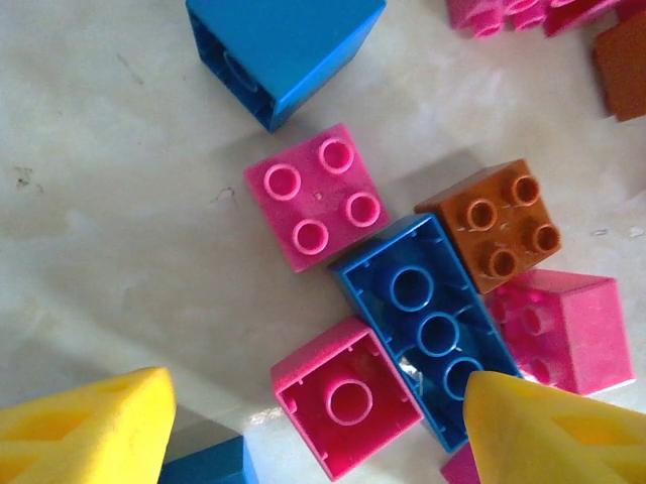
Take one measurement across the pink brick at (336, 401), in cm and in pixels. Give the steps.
Actual size ≈ 3.2 cm
Edge pixels: (296, 428), (392, 364)
Apparent size = √((392 − 296)² + (428 − 364)²) = 115 px
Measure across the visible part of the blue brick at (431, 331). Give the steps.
Actual size ≈ 3.0 cm
Edge pixels: (392, 357), (481, 300)
Apparent size = √((481 − 392)² + (357 − 300)²) = 106 px
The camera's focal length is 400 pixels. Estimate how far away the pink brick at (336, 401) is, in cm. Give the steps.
Depth = focal length × actual size ÷ apparent size = 400 × 3.2 ÷ 115 = 11.1 cm
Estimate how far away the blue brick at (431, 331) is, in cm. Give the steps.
Depth = focal length × actual size ÷ apparent size = 400 × 3.0 ÷ 106 = 11.3 cm
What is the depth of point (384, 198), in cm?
13.2
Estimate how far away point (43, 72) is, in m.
0.11
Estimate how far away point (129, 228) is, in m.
0.12
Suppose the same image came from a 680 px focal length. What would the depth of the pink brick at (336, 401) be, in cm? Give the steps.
Depth = focal length × actual size ÷ apparent size = 680 × 3.2 ÷ 115 = 18.9 cm
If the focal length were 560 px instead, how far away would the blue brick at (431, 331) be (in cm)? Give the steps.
Depth = focal length × actual size ÷ apparent size = 560 × 3.0 ÷ 106 = 15.8 cm
